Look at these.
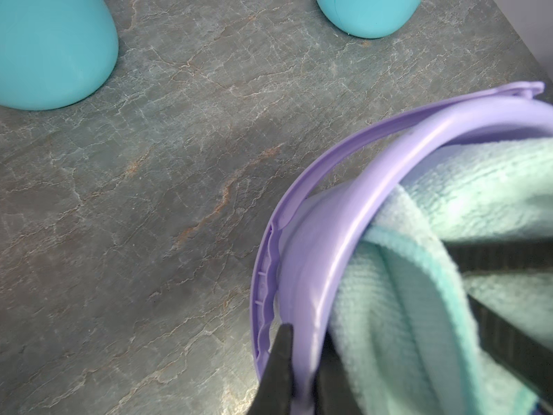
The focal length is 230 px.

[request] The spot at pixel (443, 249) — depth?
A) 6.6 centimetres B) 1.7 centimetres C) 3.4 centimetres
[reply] A
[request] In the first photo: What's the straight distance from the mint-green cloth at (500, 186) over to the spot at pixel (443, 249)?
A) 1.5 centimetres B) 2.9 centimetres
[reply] B
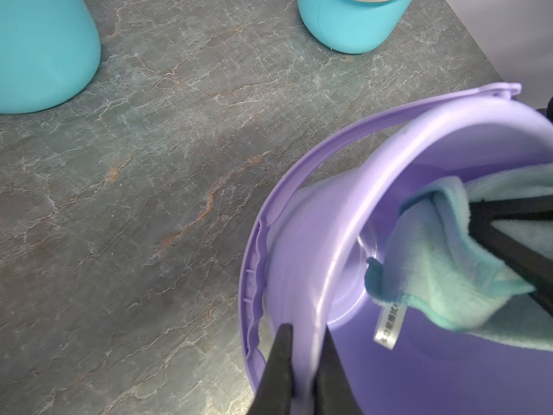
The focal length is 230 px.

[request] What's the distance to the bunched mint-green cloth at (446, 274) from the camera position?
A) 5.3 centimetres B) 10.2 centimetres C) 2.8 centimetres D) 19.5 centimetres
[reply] B
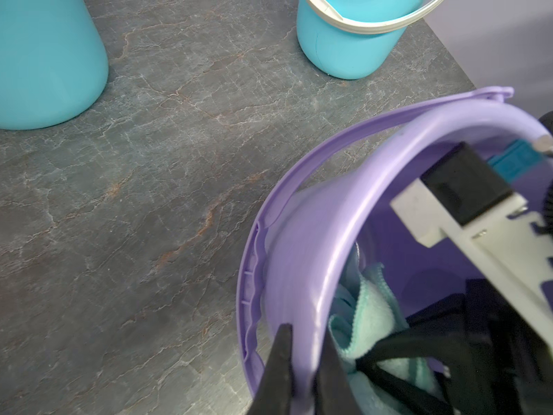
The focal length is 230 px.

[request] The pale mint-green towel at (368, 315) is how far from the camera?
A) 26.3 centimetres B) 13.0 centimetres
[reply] B
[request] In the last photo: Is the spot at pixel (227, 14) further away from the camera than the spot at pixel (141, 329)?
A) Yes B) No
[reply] A
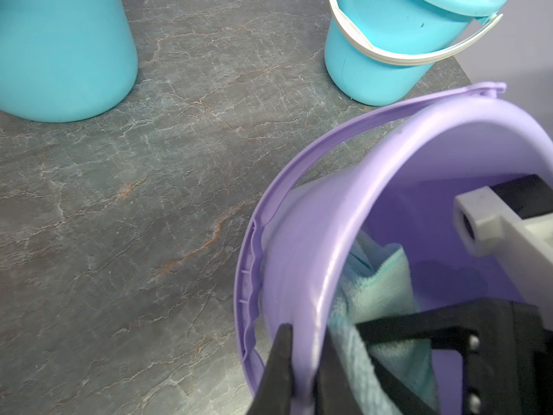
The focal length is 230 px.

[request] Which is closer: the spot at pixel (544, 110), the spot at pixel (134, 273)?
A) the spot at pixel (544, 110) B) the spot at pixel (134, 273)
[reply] B
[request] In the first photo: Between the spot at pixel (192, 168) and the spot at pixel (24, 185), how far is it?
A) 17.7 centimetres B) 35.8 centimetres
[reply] A
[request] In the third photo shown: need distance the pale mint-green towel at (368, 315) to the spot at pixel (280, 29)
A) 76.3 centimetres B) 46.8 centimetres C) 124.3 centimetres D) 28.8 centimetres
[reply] B
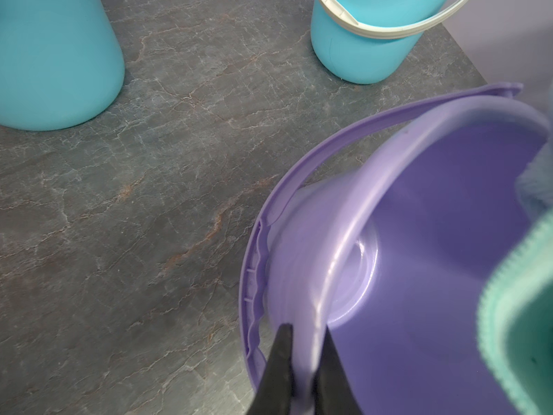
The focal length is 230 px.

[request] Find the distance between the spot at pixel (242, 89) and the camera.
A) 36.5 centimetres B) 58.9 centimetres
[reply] A
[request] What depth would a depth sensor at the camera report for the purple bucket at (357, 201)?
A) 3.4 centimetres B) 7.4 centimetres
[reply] B
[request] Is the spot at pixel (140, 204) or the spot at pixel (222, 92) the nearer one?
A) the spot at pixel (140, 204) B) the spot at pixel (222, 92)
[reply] A
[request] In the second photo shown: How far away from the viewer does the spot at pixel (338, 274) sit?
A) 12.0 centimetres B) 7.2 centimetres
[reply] B
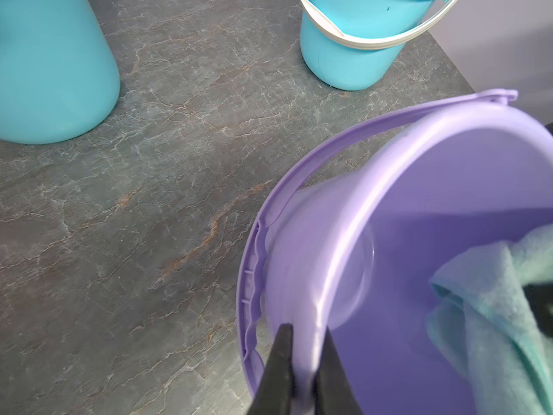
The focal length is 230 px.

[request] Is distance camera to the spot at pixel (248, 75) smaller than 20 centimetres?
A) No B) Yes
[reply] A
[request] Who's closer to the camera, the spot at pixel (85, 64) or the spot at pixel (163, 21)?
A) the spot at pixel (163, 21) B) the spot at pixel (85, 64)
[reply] B
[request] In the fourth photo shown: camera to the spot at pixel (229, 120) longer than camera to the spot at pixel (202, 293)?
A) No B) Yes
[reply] B
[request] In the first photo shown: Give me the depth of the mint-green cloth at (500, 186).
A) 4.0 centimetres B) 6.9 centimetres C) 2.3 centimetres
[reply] B
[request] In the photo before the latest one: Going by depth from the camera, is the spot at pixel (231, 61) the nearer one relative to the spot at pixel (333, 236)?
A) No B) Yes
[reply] A
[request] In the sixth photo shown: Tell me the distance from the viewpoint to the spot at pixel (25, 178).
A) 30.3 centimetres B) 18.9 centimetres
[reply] A
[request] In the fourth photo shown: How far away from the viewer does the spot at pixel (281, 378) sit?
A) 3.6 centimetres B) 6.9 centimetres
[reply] B
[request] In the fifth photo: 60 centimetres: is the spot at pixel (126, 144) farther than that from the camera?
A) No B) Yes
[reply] A
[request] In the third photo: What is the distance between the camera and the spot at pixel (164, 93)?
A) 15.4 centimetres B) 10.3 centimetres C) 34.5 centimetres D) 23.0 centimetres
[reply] C
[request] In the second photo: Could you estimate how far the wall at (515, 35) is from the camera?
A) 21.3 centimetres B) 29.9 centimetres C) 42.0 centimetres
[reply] C
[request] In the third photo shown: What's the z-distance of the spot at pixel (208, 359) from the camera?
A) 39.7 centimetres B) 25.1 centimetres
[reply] B
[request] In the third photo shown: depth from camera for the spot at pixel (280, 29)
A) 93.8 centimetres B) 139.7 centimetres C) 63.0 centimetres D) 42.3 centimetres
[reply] D
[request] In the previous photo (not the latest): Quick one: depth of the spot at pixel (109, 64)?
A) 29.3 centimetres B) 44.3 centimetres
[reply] A
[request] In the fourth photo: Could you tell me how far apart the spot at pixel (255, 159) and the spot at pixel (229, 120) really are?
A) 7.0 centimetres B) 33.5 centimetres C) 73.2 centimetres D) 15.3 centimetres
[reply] A
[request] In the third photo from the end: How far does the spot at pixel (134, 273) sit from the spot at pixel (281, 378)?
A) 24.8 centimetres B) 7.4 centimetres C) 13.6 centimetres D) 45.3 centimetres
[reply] A
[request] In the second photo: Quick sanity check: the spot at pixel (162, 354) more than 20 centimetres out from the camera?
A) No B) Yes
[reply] B
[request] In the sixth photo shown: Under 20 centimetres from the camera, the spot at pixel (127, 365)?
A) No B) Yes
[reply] A
